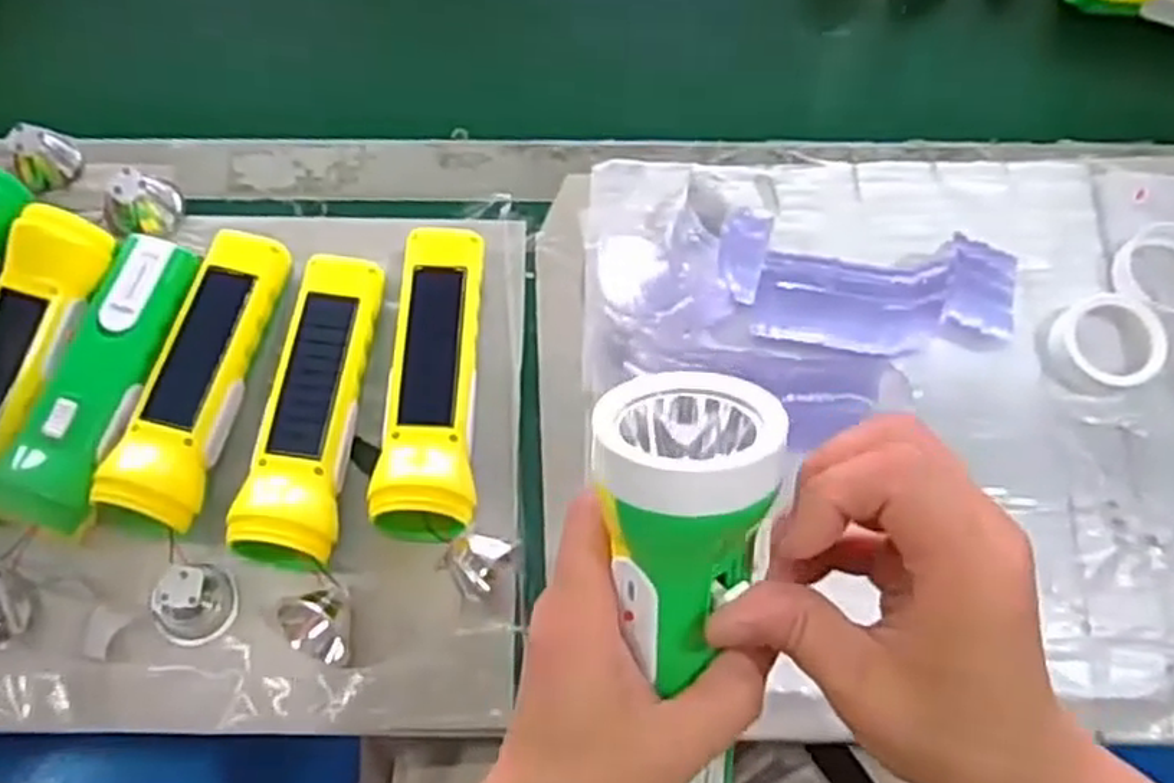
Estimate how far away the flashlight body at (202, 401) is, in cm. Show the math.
Opposite edges: (246, 233), (137, 520)
Actual size ~ 15.9 cm
Size in pixels = sqrt((246 - 137)**2 + (520 - 233)**2) = 307 px
Focal length ~ 930 px
Depth = focal length * actual size / size in pixels = 930 * 15.9 / 307 = 48.2 cm
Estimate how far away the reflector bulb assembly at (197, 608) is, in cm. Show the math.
Opposite edges: (148, 603), (237, 603)
Actual size ~ 4.4 cm
Size in pixels = 237 - 148 = 89 px
Depth = focal length * actual size / size in pixels = 930 * 4.4 / 89 = 46.0 cm
